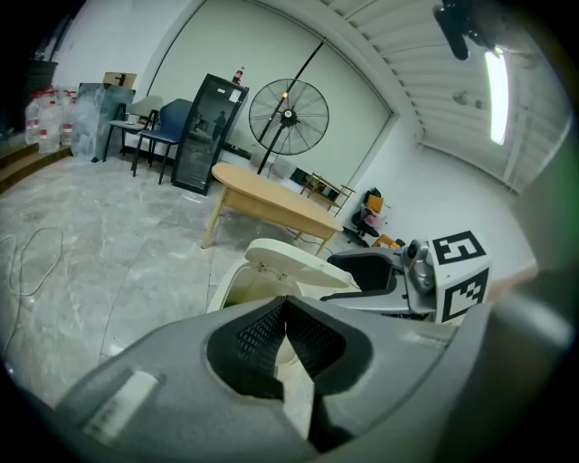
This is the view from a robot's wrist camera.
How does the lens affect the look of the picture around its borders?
It is a wide, fisheye-like view, with dark, blurry corners and curved lines.

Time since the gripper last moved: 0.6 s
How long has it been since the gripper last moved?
It has been 0.6 seconds since the gripper last moved.

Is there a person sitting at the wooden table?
No, nobody is there.

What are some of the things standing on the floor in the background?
A large fan, a wooden table, chairs, a black cabinet and plastic bottles.

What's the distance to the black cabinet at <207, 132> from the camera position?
~0.93 metres

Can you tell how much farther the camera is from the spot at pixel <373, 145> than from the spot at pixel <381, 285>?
~1.93 metres

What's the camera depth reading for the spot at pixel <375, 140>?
~2.05 metres

